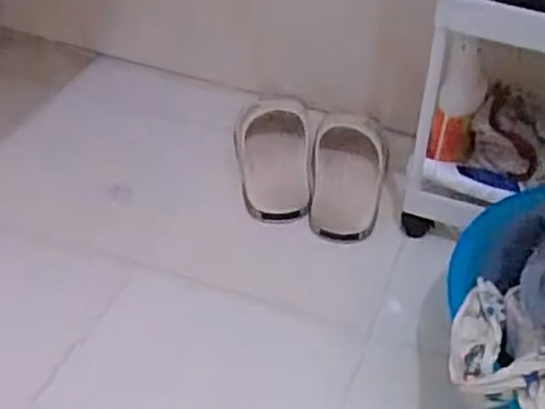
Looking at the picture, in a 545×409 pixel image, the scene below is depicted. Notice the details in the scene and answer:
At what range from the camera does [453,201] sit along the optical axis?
3.146ft

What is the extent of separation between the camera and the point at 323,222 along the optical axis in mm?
1007

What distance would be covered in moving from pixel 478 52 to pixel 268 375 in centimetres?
47.5

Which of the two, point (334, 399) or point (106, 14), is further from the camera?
point (106, 14)

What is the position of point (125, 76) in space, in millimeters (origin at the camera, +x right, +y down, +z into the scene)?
(-246, -214, 1311)

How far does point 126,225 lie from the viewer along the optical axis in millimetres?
1033

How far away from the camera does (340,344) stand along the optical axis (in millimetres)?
922

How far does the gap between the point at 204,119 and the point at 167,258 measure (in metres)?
0.379

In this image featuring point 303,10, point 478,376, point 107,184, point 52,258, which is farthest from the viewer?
point 303,10

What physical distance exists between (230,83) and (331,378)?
0.569 meters

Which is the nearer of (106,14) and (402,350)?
(402,350)

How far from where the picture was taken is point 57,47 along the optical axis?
4.309 feet

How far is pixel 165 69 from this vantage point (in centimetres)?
128.1

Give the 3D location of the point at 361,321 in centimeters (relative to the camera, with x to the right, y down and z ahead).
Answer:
(10.9, 14.4, 93.9)

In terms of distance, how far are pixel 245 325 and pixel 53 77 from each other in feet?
2.091

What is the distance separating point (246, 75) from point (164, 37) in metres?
0.148

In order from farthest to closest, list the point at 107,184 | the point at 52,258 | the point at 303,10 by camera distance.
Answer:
the point at 303,10 > the point at 107,184 > the point at 52,258

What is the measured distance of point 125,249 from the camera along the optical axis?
3.297ft

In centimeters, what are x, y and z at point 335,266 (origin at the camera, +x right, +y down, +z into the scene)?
(8.1, 7.9, 98.2)

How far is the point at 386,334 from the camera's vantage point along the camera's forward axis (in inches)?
36.76

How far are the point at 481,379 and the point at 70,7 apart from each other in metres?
0.926

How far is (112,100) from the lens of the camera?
1363 millimetres

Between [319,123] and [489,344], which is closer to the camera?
[489,344]
